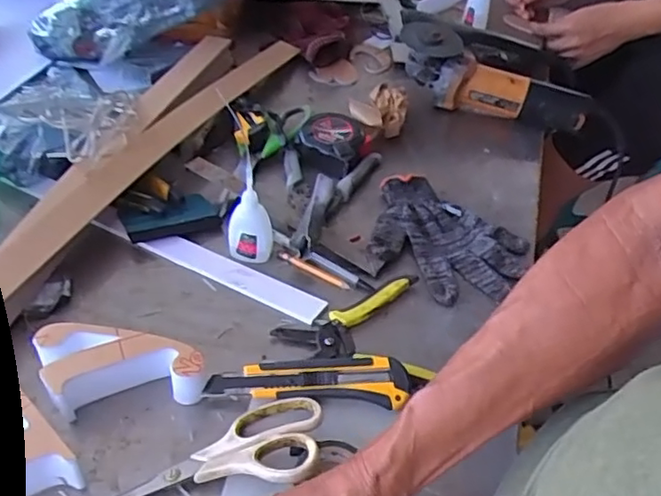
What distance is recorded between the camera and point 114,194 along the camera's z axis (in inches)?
25.67

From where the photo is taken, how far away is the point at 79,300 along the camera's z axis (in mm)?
585

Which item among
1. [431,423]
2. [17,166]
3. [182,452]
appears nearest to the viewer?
[431,423]

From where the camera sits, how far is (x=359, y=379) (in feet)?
1.679

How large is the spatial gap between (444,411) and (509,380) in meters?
0.043

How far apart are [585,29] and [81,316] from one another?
89.5 cm

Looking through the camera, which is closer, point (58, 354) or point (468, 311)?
point (58, 354)

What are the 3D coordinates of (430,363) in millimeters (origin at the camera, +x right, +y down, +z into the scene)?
(92, 106, 567)

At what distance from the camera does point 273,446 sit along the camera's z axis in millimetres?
463

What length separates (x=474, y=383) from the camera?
368mm

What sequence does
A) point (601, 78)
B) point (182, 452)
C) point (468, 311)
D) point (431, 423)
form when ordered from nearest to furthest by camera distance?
point (431, 423) → point (182, 452) → point (468, 311) → point (601, 78)

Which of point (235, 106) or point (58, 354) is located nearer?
point (58, 354)

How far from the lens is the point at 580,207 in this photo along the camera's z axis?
1.619 metres

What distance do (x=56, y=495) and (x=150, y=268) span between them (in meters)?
0.233

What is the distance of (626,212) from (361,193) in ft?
1.308

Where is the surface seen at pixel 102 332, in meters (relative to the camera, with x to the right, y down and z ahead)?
(-0.188, 0.069, 0.509)

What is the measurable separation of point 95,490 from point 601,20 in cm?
99.2

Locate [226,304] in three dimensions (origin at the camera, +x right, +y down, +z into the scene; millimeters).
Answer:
(-100, 55, 597)

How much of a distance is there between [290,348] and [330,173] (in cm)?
26.5

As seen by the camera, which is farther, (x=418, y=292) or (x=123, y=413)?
(x=418, y=292)

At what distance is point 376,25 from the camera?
1050 mm

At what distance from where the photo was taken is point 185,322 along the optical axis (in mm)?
573

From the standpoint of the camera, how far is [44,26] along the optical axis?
86.8 centimetres
